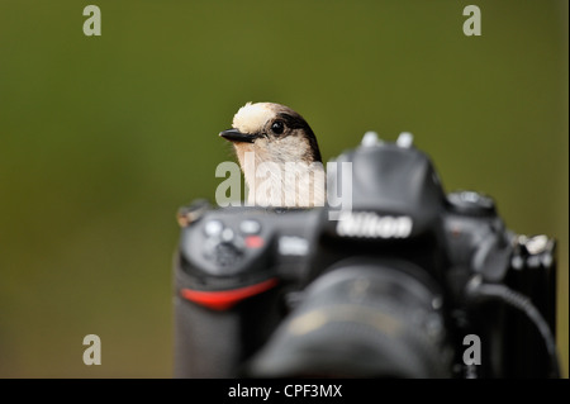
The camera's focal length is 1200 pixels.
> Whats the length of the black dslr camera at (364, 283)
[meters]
0.146
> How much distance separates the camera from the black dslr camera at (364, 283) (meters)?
0.440
